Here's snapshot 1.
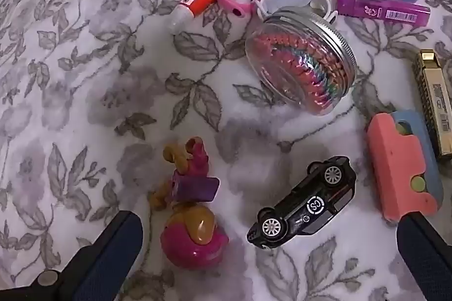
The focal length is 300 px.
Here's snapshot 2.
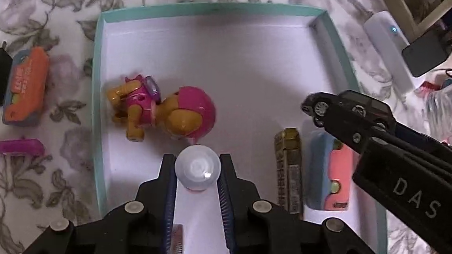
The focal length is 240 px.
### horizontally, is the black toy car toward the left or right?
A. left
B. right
B. right

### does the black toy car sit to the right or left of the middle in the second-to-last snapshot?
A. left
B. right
B. right

